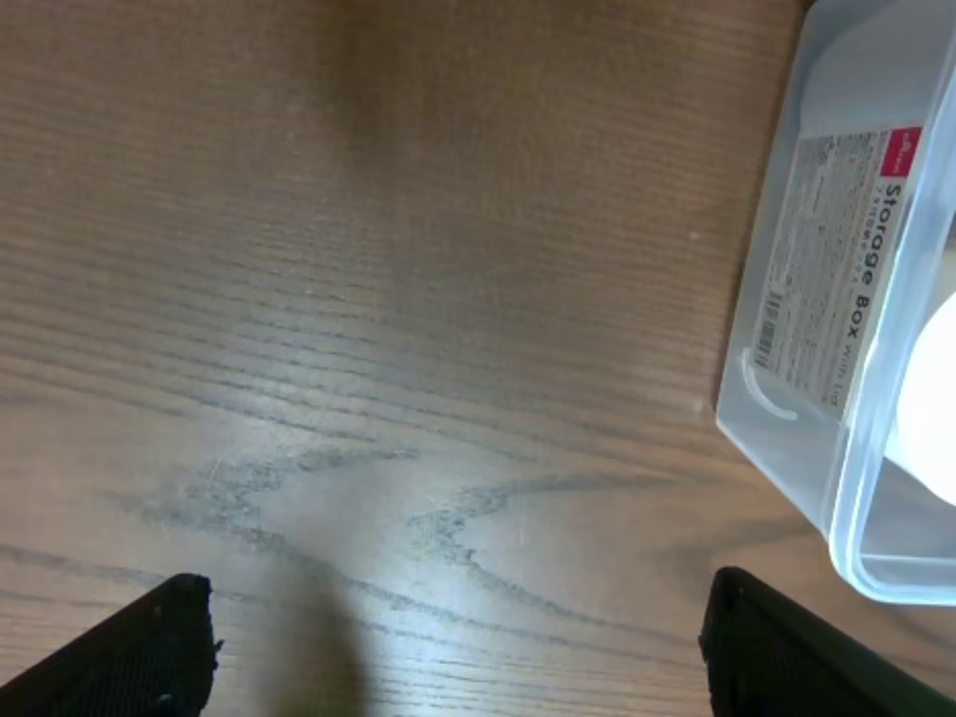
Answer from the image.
Input: wrist view, how much up or down to line the jaws with the container at 897,58 (mm)? A rough figure will do.
Output: That's 70 mm up, gripper frame.
Input: In the direction the gripper is pointing, how far off is the container at 897,58 (mm)? A rough figure will do.
Output: 127 mm from the fingertips.
Input: Relative to the hand, does the container at 897,58 fall on the left or right?
Output: Hmm, right.
